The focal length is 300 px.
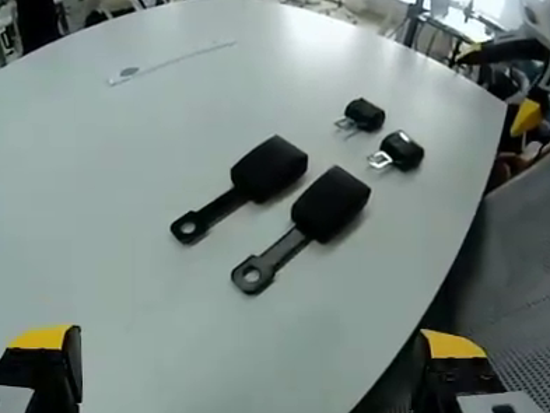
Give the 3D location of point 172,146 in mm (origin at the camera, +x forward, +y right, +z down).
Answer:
(329, -120, -70)

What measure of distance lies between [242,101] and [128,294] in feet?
0.99

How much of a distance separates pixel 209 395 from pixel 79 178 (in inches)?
10.41

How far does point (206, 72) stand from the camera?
1.487 ft

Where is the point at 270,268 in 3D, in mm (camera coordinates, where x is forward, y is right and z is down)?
(245, -3, 52)

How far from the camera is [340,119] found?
397 mm

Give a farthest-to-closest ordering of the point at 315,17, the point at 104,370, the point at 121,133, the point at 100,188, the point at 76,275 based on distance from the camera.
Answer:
the point at 315,17 > the point at 121,133 > the point at 100,188 > the point at 76,275 > the point at 104,370

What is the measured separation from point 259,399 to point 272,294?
0.09 m

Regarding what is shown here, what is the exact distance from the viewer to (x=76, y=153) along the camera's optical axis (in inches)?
12.04

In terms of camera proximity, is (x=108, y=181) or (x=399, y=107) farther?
(x=399, y=107)

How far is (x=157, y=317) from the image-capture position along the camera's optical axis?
20.9 cm

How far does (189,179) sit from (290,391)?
22.3 centimetres

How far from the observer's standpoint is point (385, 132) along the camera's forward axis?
0.39 metres

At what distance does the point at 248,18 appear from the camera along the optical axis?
68.5cm

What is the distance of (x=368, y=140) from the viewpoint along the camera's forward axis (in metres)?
0.38

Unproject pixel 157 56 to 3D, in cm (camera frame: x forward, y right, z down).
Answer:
(48.9, -22.3, -29.0)

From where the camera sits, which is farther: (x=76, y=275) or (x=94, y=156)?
(x=94, y=156)

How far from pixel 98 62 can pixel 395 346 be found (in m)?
0.66

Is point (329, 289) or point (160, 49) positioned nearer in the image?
point (329, 289)

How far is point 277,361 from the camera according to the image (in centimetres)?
20.0

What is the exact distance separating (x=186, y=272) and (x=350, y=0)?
4.56 m

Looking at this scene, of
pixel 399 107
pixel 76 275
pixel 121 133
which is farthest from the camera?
pixel 399 107

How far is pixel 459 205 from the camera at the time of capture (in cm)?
31.9
